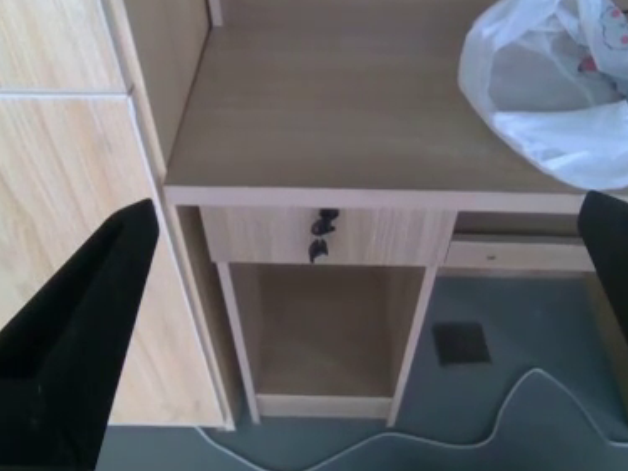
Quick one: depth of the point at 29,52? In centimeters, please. 45.9 centimeters.
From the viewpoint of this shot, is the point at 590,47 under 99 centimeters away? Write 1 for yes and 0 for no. 1
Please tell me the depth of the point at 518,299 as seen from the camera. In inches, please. 49.9 inches.
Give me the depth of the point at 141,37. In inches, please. 19.3 inches.
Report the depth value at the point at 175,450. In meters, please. 1.056 meters.
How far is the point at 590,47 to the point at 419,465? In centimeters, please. 78.2 centimeters.
